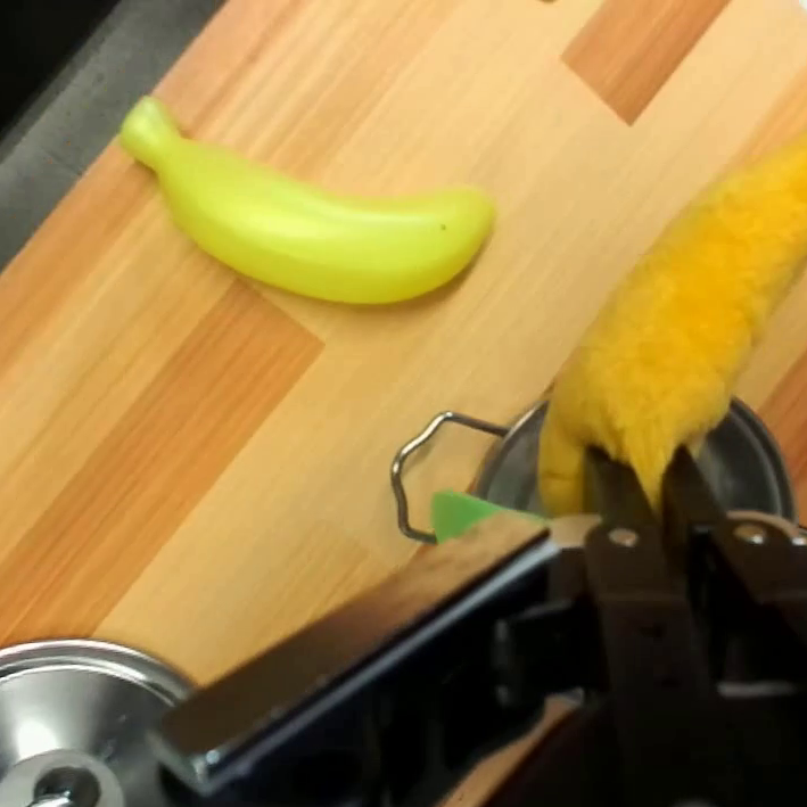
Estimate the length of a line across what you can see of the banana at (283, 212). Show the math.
Actual size ≈ 8.3 cm
Edges: (156, 176), (469, 265)
Size in pixels = √((469 - 156)² + (265 - 176)²) = 325 px
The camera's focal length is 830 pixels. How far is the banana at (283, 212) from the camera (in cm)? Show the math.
Depth = focal length × actual size / size in pixels = 830 × 8.3 / 325 = 21.2 cm
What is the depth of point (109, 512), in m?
0.236
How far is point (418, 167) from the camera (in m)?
0.241
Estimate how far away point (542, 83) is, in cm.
24.5
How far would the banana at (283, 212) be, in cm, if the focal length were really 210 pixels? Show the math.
Depth = focal length × actual size / size in pixels = 210 × 8.3 / 325 = 5.4 cm
